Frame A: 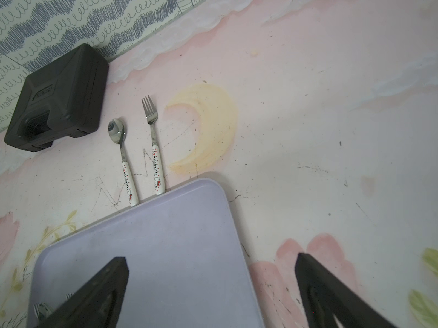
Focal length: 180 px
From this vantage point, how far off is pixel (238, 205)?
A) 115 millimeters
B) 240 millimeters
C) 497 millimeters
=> B
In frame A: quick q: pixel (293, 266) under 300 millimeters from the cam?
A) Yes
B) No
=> A
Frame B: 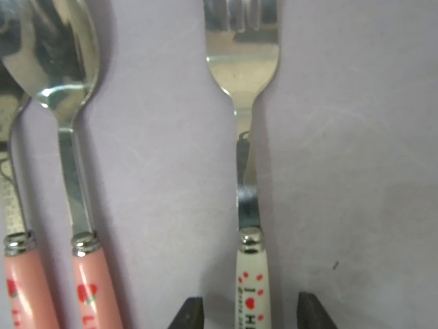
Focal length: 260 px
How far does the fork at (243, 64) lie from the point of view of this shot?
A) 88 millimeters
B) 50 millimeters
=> A
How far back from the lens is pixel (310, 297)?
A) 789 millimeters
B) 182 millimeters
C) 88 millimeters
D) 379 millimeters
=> C
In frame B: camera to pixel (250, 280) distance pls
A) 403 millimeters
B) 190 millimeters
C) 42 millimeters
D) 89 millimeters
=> D
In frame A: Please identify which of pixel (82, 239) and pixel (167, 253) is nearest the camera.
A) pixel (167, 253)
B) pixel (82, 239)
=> A
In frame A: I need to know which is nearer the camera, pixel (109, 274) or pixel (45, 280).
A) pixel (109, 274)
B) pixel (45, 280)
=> A
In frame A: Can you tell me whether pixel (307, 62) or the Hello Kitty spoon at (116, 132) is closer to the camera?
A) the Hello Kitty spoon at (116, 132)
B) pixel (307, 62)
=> B
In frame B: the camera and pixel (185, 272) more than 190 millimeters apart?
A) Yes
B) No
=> B
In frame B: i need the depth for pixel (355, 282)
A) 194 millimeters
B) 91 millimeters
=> B
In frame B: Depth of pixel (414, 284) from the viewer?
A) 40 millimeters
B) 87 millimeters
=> B
